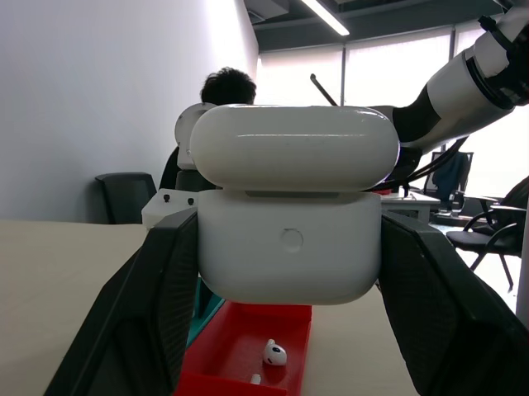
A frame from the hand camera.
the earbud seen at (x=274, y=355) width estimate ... 2.1 centimetres
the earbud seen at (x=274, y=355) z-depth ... 29.6 centimetres
